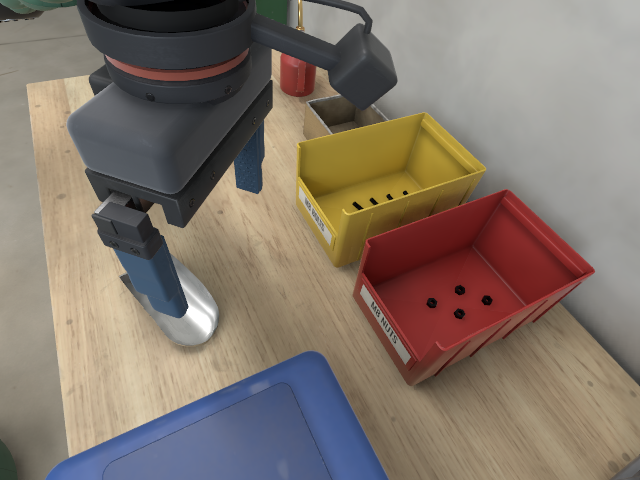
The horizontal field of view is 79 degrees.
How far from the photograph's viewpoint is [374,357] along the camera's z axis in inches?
19.42

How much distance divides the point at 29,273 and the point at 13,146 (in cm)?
83.8

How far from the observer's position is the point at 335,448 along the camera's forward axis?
0.263 meters

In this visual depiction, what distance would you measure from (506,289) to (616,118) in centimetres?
25.8

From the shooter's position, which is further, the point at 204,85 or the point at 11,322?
the point at 11,322

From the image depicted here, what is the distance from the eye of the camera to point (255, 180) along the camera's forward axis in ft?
1.008

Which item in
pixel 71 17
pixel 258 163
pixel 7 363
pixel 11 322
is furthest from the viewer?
pixel 71 17

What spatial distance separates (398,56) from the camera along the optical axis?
73.8 centimetres

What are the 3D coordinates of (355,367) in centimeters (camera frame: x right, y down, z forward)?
(4.4, 16.0, 48.3)

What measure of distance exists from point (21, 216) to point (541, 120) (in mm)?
1973

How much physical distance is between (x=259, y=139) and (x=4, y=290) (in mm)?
1668

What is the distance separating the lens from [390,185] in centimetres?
69.0

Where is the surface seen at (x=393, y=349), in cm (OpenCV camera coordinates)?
(9.1, 13.5, 47.5)

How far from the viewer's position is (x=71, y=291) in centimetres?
51.0

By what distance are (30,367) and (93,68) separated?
1.943 meters

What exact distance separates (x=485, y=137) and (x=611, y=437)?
0.436 meters

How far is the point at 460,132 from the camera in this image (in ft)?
2.158

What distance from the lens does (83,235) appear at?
0.566 m

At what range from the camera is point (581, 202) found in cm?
50.8

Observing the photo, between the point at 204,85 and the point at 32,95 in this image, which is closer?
the point at 204,85

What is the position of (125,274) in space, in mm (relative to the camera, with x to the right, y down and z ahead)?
(-248, 44, 491)

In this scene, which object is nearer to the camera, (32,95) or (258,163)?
(258,163)

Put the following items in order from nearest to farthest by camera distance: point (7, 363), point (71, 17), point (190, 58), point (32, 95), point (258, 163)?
point (190, 58) < point (258, 163) < point (32, 95) < point (7, 363) < point (71, 17)
